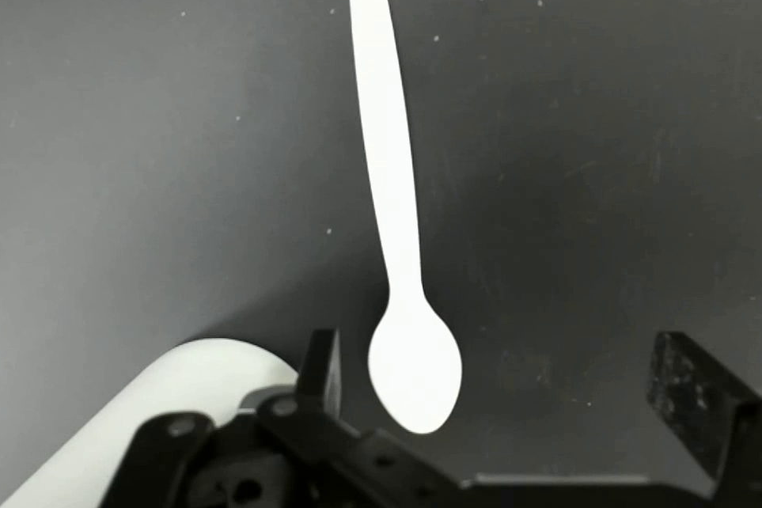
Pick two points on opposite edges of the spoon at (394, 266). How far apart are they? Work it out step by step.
True size ≈ 12.9 cm
Opposite edges: (353, 58), (428, 433)
Size in pixels = √((428 - 353)² + (433 - 58)²) = 382 px
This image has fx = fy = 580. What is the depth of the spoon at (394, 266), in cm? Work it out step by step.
Depth = focal length × true size / size in pixels = 580 × 12.9 / 382 = 19.6 cm
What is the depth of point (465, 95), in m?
0.170
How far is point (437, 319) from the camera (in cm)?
19.4
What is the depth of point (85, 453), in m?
0.144
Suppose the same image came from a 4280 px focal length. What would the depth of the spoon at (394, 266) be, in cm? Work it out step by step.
Depth = focal length × true size / size in pixels = 4280 × 12.9 / 382 = 144.5 cm
